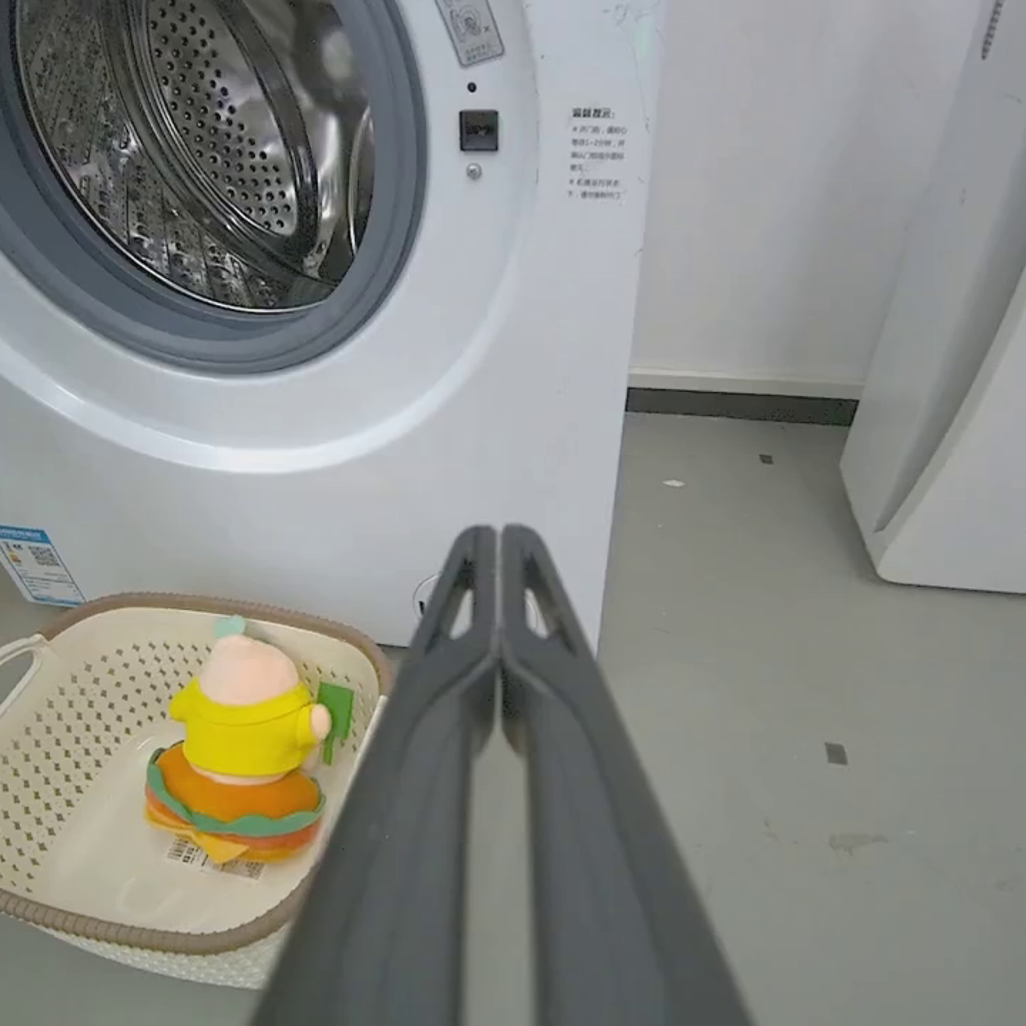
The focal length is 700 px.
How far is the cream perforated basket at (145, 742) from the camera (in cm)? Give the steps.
True size ≈ 25.1 cm
Opposite edges: (68, 941), (202, 598)
Apparent size = √((202 - 68)² + (941 - 598)²) = 368 px
Depth = focal length × true size / apparent size = 700 × 25.1 / 368 = 47.7 cm
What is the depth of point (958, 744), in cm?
61.1
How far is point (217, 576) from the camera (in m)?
0.66
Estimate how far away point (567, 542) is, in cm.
55.7
